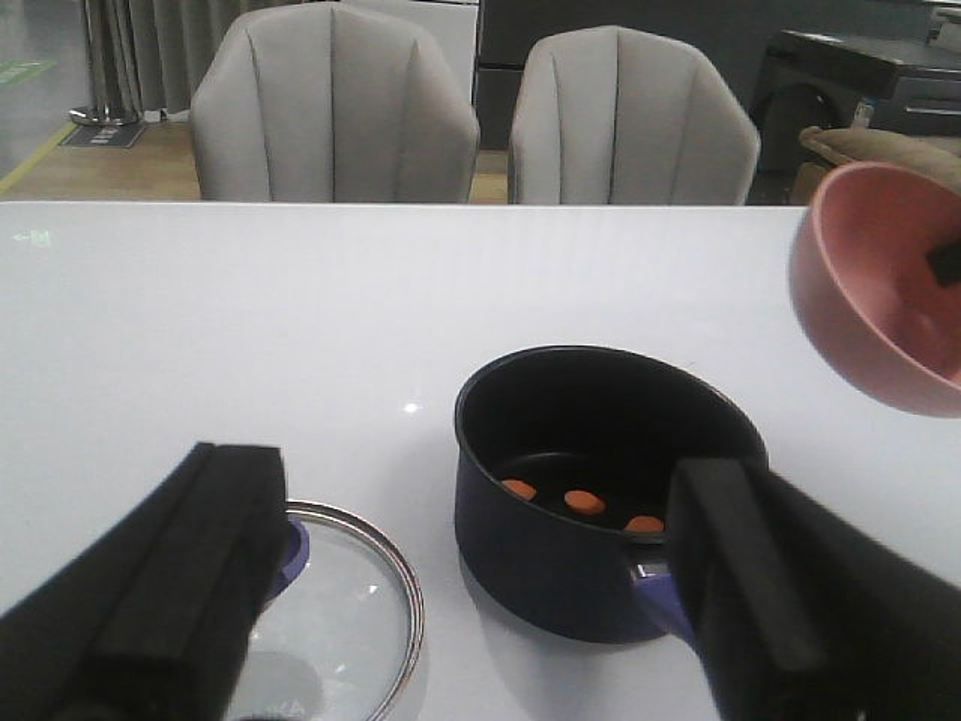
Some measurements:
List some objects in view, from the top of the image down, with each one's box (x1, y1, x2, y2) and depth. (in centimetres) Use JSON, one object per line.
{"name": "beige upholstered chair", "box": [191, 3, 479, 203], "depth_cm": 127.3}
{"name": "beige upholstered chair", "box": [509, 27, 760, 204], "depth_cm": 136.1}
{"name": "pink bowl", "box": [790, 162, 961, 416], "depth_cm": 38.1}
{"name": "black cooking pot", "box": [455, 345, 766, 643], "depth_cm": 50.9}
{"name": "glass pot lid", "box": [224, 502, 423, 721], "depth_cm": 37.5}

